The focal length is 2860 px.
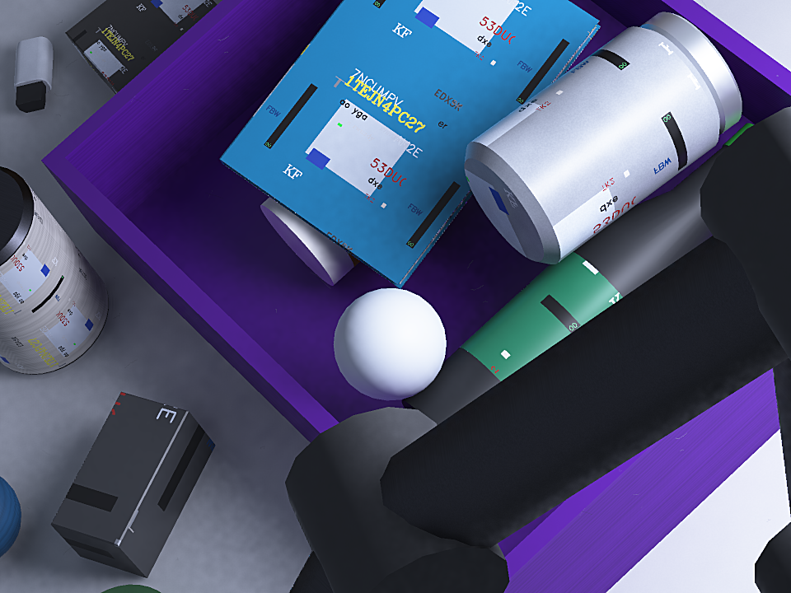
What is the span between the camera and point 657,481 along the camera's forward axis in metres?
1.39

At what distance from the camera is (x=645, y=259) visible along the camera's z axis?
144.7 cm

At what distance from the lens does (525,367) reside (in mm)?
1061

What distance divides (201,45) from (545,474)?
1.994ft

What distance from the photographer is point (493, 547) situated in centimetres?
110.2

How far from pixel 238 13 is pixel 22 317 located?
21.1 cm

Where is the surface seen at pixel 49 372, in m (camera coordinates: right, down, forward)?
(-0.194, 0.043, 1.600)

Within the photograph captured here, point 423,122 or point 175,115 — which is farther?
point 175,115

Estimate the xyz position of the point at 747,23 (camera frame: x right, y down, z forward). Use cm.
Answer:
(19.4, -15.0, 157.4)

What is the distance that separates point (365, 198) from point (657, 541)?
24.5 cm

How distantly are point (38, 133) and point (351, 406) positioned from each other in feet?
0.99

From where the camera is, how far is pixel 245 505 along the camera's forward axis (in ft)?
4.98

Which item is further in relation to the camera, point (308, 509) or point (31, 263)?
point (31, 263)

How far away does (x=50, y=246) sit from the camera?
5.069ft

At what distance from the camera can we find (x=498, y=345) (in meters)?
1.44

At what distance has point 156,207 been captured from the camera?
163.8 centimetres

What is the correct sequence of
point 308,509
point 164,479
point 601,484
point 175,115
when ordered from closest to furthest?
point 308,509 < point 601,484 < point 164,479 < point 175,115
